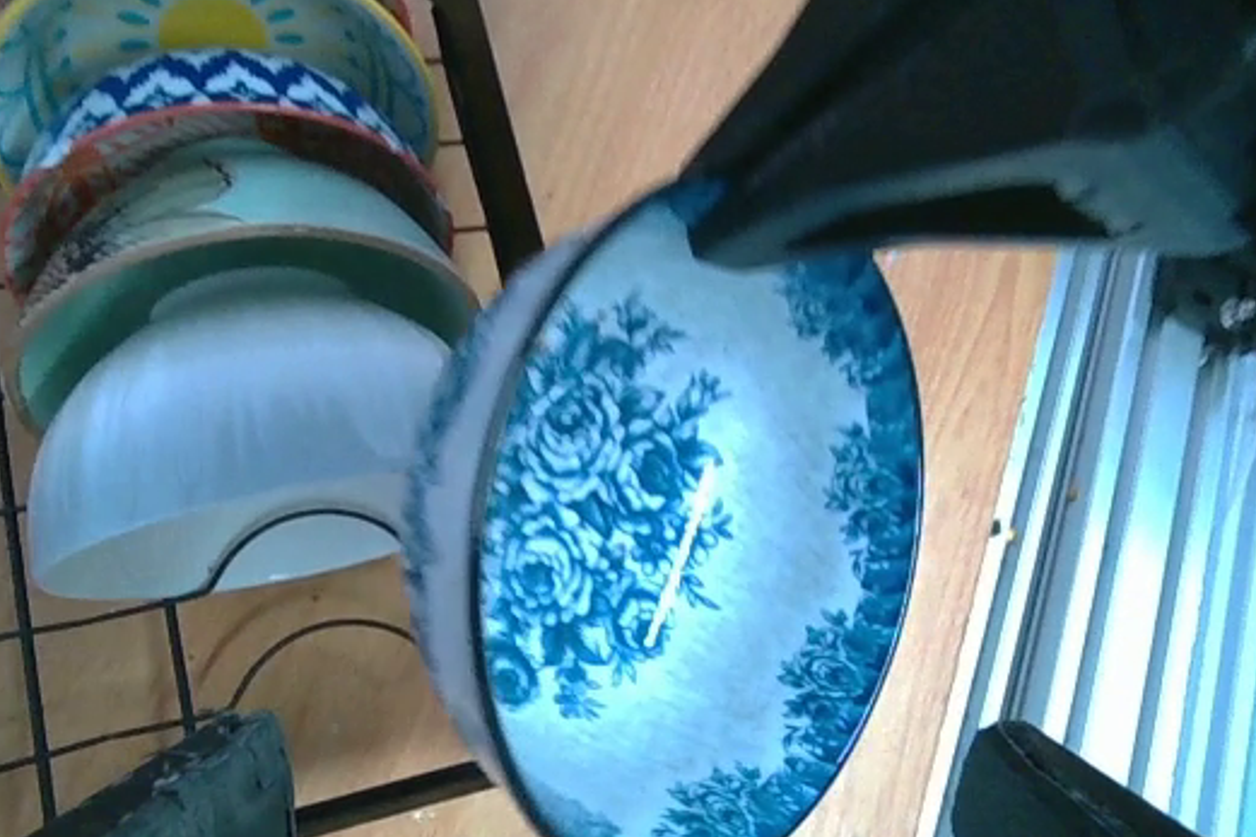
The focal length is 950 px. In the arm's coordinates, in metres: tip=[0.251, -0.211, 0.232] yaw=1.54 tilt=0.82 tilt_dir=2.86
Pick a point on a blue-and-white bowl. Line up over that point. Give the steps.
Blue-and-white bowl: pixel (666, 478)
Going straight down, the gripper lands at: (517, 768)
Error right in the picture ~ 0.033 m
Error up in the picture ~ 0.060 m
Picture right, in the arm's axes = (cos(yaw), sin(yaw)) = (cos(1.54), sin(1.54)) = (0.031, 1.000)
Picture up, in the arm's axes = (-sin(yaw), cos(yaw)) = (-1.000, 0.031)
Move = error right * picture right + error up * picture up = 0.033 * (0.031, 1.000) + 0.060 * (-1.000, 0.031) = (-0.059, 0.035) m
Goal = tip + move = (0.251, -0.211) + (-0.059, 0.035) = (0.192, -0.176) m
Distance to move = sqrt((-0.059)**2 + 0.035**2) = 0.069 m
Lined up already (within 0.02 m)? 0.069 >= 0.02, so no
